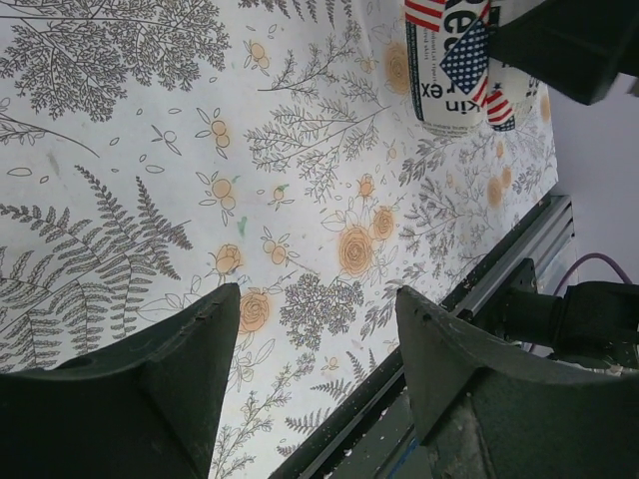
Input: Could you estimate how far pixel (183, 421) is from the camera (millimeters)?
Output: 92
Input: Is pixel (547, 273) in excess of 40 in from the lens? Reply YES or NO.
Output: NO
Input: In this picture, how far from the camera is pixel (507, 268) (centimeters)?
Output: 51.2
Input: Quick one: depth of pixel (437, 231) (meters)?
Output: 0.403
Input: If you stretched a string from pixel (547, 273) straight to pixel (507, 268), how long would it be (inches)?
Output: 6.2
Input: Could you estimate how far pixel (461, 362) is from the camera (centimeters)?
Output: 8.1
